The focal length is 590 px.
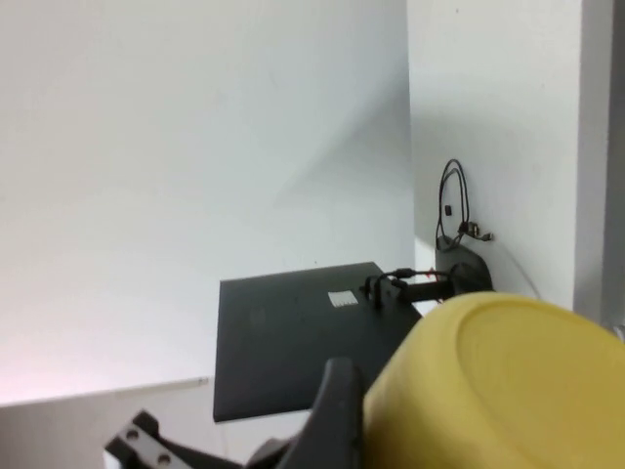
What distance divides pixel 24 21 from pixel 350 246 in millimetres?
653

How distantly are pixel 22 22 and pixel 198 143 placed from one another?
317 mm

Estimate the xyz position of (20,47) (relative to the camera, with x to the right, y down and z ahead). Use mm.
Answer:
(-440, -303, 924)

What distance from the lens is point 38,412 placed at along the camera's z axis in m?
1.28

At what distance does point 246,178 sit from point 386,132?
10.30 inches

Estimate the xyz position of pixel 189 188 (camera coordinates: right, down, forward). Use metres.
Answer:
(-0.200, -0.094, 1.032)

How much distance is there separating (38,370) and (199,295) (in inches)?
13.18

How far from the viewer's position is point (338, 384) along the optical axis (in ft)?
0.33

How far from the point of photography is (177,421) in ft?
3.99

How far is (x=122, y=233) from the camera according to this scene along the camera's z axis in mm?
1043

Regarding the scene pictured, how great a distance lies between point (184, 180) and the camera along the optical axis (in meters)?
1.03

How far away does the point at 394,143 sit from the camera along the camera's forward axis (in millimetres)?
1061

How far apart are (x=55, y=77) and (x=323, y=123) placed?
0.44 m

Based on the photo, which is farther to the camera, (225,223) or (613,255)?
(225,223)

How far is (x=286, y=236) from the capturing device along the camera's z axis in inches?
42.79

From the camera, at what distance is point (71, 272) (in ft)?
3.46

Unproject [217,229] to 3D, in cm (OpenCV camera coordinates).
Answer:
(-15.7, -2.3, 106.3)

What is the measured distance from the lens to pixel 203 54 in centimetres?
96.2

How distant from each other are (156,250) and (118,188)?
12.9 cm

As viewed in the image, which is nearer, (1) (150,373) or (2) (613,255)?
(2) (613,255)
